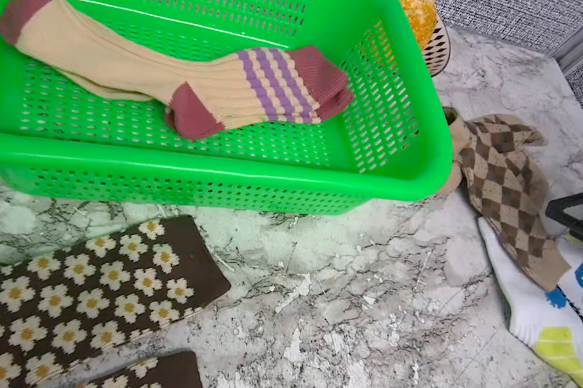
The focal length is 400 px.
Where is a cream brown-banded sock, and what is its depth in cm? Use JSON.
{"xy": [239, 89], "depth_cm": 36.5}
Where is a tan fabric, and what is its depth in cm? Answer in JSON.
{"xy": [506, 187], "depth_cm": 45.6}
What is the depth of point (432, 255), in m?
0.403
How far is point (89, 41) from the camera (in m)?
0.311
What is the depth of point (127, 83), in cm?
31.3
